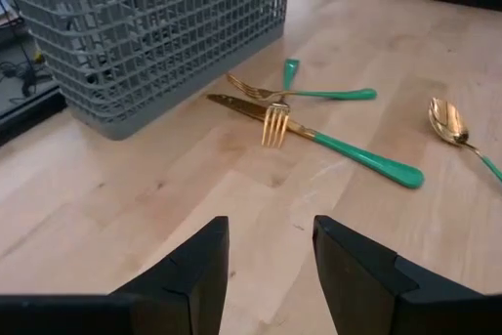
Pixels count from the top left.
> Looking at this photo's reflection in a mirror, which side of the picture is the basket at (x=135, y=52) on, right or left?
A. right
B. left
A.
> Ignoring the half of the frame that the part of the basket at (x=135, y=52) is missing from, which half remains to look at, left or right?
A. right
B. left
B.
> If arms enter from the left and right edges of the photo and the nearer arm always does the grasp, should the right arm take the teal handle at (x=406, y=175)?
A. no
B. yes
B.
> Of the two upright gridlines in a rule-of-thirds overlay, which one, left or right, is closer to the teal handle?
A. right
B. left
A.
